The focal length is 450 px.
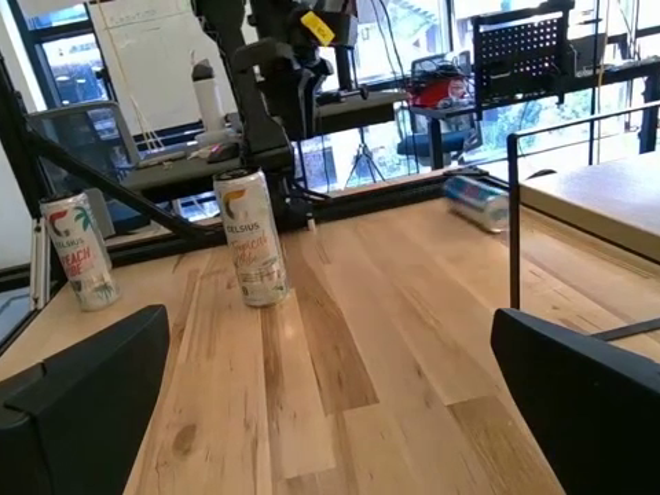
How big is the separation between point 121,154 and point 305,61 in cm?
217.5

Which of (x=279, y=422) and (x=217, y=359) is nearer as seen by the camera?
(x=279, y=422)

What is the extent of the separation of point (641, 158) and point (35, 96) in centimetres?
398.9

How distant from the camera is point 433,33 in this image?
340.5 cm

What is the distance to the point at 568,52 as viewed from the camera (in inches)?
92.89

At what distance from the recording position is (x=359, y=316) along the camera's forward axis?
469 millimetres

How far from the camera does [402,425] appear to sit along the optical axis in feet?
1.05

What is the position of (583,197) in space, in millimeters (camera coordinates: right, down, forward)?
(147, -29, 268)

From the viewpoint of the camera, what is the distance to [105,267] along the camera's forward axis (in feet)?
1.91

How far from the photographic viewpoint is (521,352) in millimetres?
99

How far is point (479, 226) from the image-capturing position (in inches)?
25.61

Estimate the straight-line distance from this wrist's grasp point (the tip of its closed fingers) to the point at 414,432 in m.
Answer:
0.24

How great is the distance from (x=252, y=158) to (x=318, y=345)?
35.2cm

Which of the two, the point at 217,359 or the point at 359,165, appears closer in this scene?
the point at 217,359

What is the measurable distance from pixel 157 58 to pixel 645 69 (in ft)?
10.07

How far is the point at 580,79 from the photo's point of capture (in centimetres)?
242.5

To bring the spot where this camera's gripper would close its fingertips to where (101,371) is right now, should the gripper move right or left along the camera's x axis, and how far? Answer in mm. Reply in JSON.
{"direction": "left", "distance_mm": 42}

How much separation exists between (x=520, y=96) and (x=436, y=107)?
18.00 inches

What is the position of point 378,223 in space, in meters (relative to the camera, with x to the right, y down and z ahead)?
(0.078, -0.039, 0.726)

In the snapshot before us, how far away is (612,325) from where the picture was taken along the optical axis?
0.39 m

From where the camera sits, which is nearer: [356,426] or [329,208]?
[356,426]

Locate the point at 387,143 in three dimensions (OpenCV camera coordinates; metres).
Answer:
(0.431, -0.793, 3.445)

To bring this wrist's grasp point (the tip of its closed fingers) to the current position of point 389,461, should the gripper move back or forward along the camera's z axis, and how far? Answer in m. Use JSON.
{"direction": "forward", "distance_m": 0.185}

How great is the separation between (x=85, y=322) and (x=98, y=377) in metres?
0.56

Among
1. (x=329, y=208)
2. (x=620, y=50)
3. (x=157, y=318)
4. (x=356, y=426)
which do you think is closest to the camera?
(x=157, y=318)

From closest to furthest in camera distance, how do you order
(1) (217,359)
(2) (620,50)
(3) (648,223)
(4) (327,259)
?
(3) (648,223), (1) (217,359), (4) (327,259), (2) (620,50)

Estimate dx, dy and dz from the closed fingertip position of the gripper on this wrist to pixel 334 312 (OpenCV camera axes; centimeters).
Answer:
(0.1, 5.2, 37.4)
